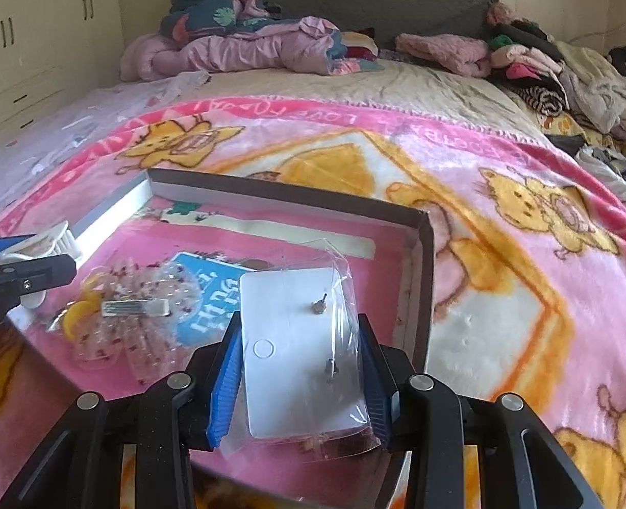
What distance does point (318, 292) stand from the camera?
0.380 feet

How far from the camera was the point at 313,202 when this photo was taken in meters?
0.279

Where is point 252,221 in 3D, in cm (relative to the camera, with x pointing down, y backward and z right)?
(-3.1, -29.2, -5.7)

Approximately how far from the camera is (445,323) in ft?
0.685

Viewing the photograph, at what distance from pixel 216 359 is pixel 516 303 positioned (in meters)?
0.237

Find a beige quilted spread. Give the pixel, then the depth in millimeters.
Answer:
[430, 88], 861 millimeters

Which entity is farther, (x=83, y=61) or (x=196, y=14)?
(x=83, y=61)

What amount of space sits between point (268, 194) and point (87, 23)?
8.937 ft

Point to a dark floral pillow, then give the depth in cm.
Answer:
(201, 17), 100.1 cm

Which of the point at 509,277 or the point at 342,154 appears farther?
the point at 342,154

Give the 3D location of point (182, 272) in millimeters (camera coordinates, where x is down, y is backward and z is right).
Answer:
(13, -207, -91)

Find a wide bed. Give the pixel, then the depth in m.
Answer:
[405,93], 0.778 m

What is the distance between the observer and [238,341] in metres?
0.101

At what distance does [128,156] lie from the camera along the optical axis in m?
0.430

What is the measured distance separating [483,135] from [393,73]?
67.8 centimetres

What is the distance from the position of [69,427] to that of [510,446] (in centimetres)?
9.9

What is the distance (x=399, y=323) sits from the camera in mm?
211

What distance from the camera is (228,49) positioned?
3.474ft

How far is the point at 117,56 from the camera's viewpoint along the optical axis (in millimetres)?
1931

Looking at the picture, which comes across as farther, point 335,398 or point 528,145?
point 528,145
